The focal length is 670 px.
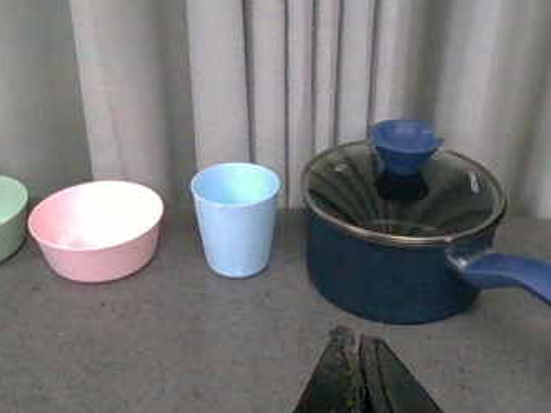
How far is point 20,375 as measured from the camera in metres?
0.486

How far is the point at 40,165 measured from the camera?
704mm

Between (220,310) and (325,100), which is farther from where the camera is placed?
(325,100)

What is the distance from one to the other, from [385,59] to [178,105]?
0.692 feet

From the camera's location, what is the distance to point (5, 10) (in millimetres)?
615

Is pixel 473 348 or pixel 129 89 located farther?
pixel 129 89

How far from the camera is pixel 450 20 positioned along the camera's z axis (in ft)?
2.021

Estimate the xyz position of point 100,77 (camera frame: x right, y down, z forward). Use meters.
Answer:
(-0.163, -0.120, 0.620)

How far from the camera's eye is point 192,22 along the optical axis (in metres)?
0.598

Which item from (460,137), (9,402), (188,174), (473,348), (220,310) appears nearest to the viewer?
(9,402)

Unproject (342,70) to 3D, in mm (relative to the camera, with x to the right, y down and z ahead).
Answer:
(62, -126, 616)

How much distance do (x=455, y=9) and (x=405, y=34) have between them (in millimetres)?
54

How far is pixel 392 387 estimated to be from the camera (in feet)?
0.276

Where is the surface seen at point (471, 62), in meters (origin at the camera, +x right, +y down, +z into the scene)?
(0.183, -0.134, 0.614)

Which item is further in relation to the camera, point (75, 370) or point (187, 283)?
point (187, 283)

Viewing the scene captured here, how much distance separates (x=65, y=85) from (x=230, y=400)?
14.81 inches

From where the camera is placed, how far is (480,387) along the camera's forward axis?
47.7 centimetres

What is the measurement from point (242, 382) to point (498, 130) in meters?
0.370

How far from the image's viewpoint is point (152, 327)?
534mm

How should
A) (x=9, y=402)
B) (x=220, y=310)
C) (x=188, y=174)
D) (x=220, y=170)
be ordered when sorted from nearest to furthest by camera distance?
1. (x=9, y=402)
2. (x=220, y=310)
3. (x=220, y=170)
4. (x=188, y=174)

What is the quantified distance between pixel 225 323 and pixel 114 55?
0.878 ft

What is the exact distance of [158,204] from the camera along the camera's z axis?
62.2cm

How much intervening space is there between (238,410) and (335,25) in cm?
34.1
